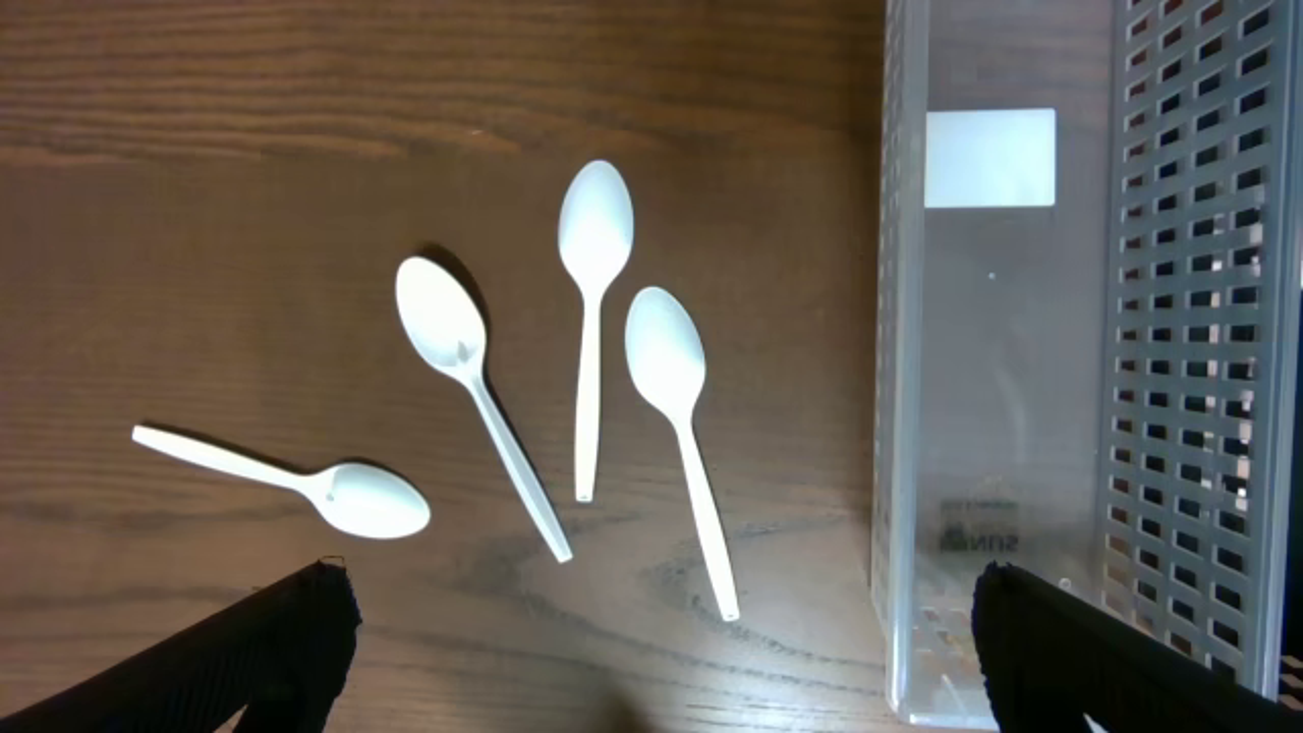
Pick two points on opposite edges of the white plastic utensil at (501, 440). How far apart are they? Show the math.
Actual size ≈ 16.7 cm
Opposite edges: (411, 260), (561, 560)
Size in the image = √((561 − 411)² + (560 − 260)²) = 335 px
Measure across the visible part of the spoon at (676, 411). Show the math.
Actual size ≈ 14.8 cm
Opposite edges: (652, 289), (710, 582)
Size in the image = √((710 − 652)² + (582 − 289)²) = 299 px
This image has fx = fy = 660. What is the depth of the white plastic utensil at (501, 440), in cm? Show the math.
Distance from the camera = focal length × actual size / size in the image = 660 × 16.7 / 335 = 32.9 cm
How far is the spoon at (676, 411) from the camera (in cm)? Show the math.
Distance from the camera = focal length × actual size / size in the image = 660 × 14.8 / 299 = 32.7 cm
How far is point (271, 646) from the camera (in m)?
0.079
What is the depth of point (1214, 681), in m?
0.060
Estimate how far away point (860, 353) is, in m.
0.318
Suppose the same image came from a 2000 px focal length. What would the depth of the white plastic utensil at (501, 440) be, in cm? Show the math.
Distance from the camera = focal length × actual size / size in the image = 2000 × 16.7 / 335 = 99.7 cm
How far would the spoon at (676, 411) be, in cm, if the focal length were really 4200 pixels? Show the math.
Distance from the camera = focal length × actual size / size in the image = 4200 × 14.8 / 299 = 207.9 cm
